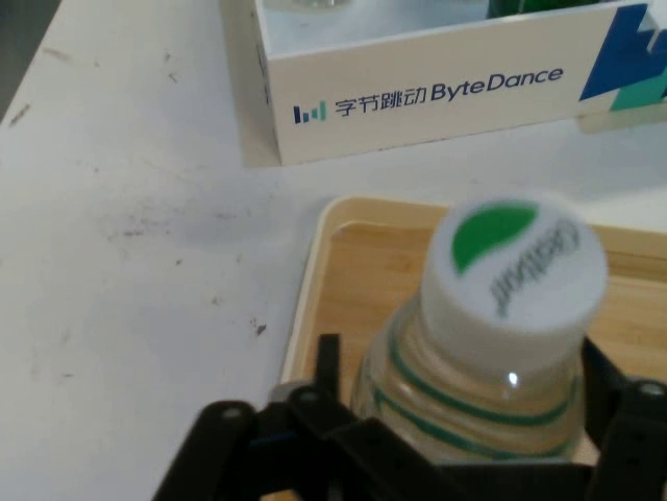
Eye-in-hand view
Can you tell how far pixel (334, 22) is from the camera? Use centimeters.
43.8 centimeters or so.
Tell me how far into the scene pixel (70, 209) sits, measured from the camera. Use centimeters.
About 36.7 centimeters.
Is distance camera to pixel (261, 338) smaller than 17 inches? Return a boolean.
True
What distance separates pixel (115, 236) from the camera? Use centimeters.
35.6 centimeters from the camera.
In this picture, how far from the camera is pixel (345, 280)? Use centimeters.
Around 33.5 centimeters.
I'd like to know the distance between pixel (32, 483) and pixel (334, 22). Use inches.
About 13.1 inches, straight-line.
